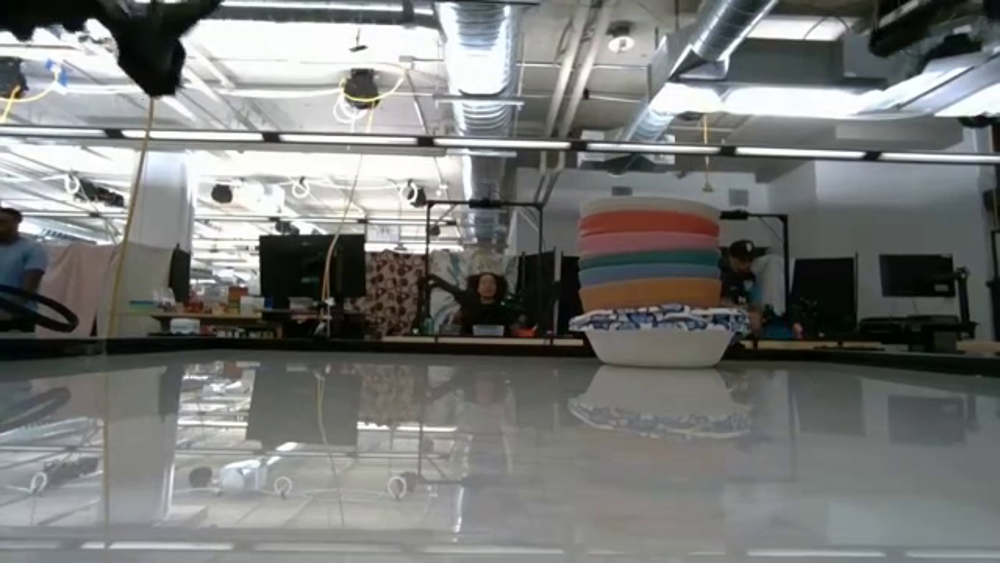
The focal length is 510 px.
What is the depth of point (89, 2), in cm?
38.0
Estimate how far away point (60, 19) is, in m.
0.380
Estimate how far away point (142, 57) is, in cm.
41.8
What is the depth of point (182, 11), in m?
0.400
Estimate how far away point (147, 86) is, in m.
0.433
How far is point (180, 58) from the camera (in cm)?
45.9
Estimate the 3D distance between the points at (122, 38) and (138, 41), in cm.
2.2
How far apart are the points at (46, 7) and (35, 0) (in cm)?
0.6
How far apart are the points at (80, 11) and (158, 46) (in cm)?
5.1
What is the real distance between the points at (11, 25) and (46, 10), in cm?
3.4
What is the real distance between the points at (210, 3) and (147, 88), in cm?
9.8
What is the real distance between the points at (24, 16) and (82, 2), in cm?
3.8
